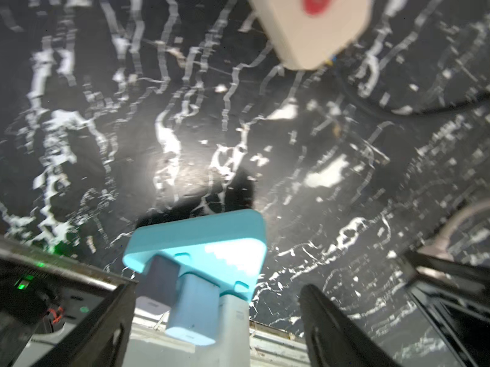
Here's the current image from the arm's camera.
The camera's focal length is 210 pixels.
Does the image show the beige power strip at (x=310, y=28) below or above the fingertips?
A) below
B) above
B
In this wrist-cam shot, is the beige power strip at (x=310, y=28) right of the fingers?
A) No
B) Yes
B
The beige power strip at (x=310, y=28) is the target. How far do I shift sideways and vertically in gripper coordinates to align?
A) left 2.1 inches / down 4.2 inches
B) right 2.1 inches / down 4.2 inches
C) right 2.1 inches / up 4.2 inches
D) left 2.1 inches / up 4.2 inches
C
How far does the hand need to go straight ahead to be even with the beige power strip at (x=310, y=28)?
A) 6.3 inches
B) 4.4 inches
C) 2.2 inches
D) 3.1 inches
D
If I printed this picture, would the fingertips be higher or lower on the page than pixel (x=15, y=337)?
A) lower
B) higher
B
